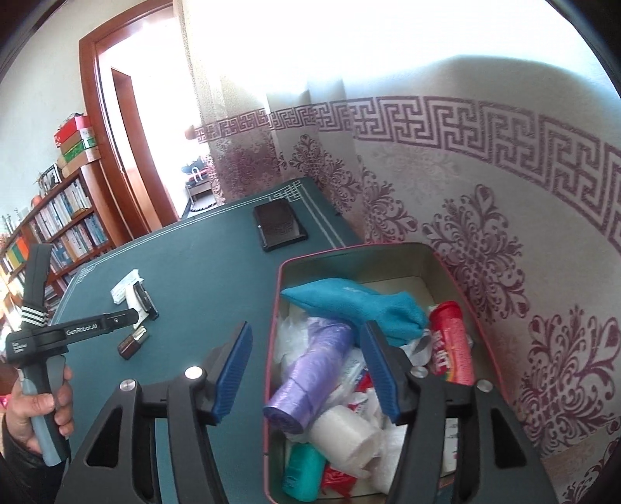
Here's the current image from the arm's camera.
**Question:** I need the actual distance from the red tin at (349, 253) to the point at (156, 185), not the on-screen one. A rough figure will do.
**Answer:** 257 cm

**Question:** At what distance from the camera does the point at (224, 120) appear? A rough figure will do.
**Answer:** 49 cm

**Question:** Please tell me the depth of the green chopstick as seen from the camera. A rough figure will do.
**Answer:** green chopstick not found

